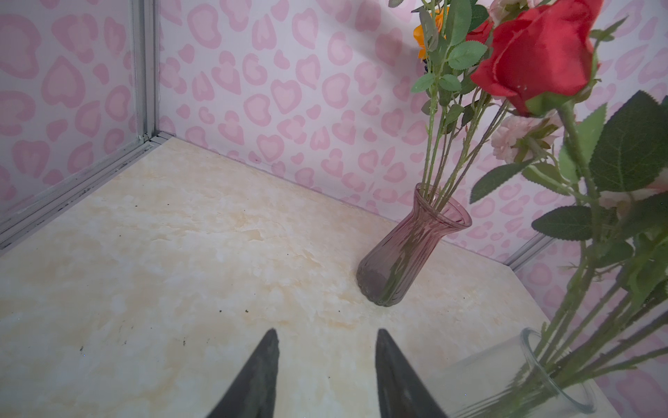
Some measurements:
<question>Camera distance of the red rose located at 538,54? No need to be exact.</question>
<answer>Close to 12 centimetres.</answer>
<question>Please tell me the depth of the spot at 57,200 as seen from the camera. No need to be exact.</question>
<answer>Maybe 38 centimetres.</answer>
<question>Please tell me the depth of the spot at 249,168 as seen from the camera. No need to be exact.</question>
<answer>Its depth is about 61 centimetres.</answer>
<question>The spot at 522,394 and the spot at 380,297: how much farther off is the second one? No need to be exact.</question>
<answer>The spot at 380,297 sits 21 centimetres further back.</answer>
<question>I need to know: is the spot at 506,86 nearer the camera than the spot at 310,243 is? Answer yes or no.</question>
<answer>yes</answer>
